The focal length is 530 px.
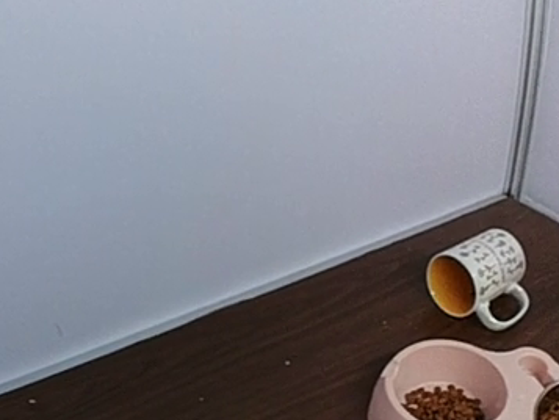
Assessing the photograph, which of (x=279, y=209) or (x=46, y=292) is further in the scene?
(x=279, y=209)

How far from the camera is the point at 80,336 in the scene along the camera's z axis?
0.62m

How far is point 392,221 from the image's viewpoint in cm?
86.2

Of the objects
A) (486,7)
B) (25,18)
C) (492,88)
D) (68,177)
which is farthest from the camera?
(492,88)

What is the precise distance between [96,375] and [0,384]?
5.13 inches

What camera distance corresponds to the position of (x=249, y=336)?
0.65 metres

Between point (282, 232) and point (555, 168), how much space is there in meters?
0.58

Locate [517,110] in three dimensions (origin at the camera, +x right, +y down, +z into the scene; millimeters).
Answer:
(461, -203, 952)

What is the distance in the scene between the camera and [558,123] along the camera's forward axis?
90.6 centimetres

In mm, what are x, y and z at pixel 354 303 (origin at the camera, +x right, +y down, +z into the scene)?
(102, 124, 700)

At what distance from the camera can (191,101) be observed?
604 mm

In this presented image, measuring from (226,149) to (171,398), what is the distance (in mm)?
305

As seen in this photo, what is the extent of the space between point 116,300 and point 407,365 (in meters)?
0.36

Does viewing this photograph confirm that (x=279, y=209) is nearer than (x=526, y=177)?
Yes

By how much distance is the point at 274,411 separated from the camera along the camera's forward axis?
53.5 centimetres

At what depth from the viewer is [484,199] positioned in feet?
3.20

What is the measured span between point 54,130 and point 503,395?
54.6 centimetres

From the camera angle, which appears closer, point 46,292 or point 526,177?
point 46,292

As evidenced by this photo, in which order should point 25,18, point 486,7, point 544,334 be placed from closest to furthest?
point 25,18 → point 544,334 → point 486,7

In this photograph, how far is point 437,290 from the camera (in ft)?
2.23

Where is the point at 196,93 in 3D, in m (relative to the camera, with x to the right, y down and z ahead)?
(-0.095, -0.138, 0.605)

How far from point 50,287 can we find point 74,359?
0.337ft

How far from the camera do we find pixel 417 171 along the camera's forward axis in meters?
0.85
